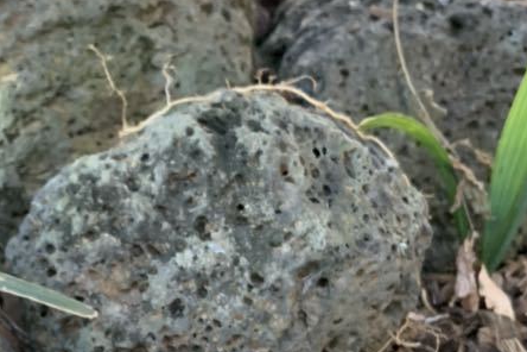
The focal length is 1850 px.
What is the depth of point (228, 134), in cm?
81.4
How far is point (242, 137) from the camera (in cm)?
81.1
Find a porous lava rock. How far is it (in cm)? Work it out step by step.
Location: (217, 264)
Opposite edges: (26, 347), (410, 184)
Span in pixels = √((410 − 26)² + (347 − 184)²) = 417 px
Actual span ≈ 18.3 cm
Distance from the camera = focal length × actual span ÷ span in pixels = 1850 × 18.3 ÷ 417 = 81.2 cm
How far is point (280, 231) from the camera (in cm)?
80.8
